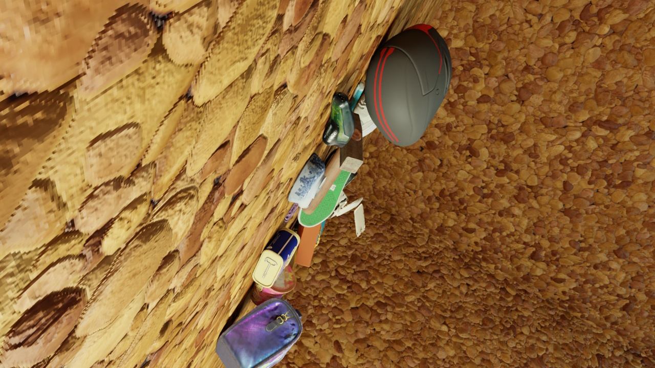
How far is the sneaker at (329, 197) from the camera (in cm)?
124.2
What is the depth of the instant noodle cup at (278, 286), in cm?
120.2
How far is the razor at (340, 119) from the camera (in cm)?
84.9
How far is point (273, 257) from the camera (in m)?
1.050
